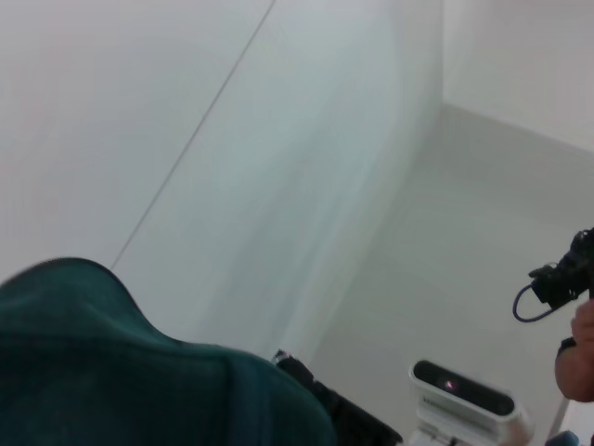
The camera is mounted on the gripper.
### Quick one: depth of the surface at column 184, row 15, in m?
0.590 metres

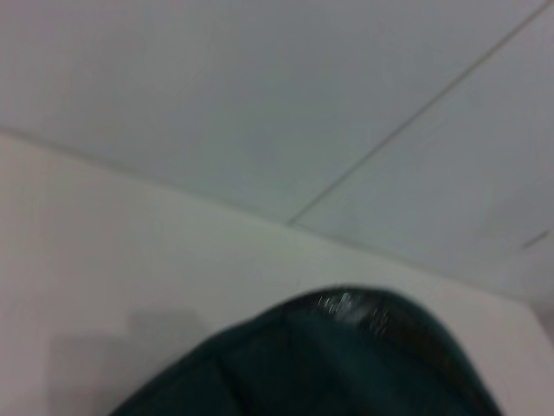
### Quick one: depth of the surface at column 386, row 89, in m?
0.467 metres

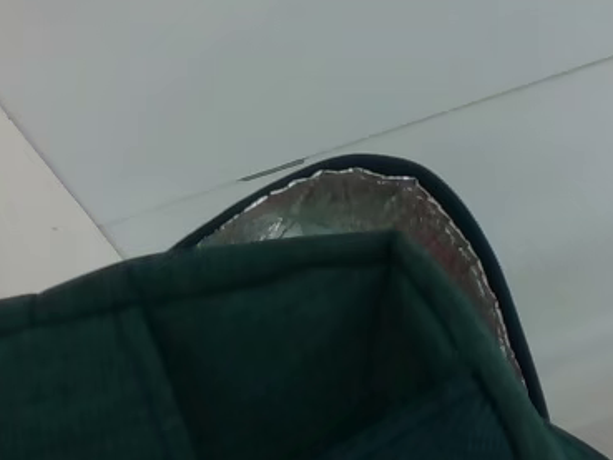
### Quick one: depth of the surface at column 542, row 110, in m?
0.665 metres

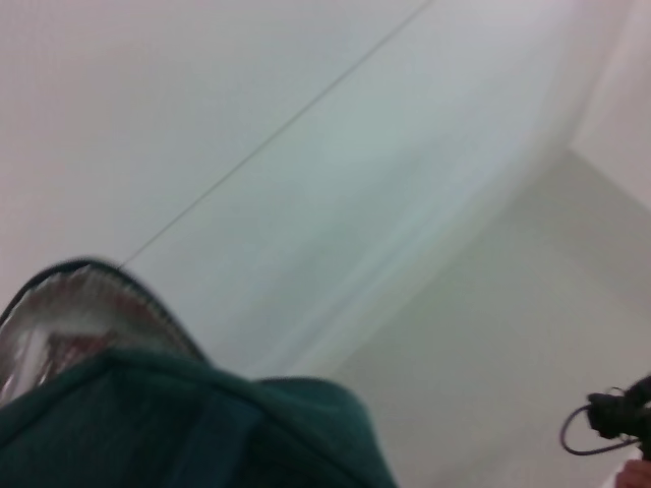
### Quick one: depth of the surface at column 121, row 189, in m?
0.542 metres

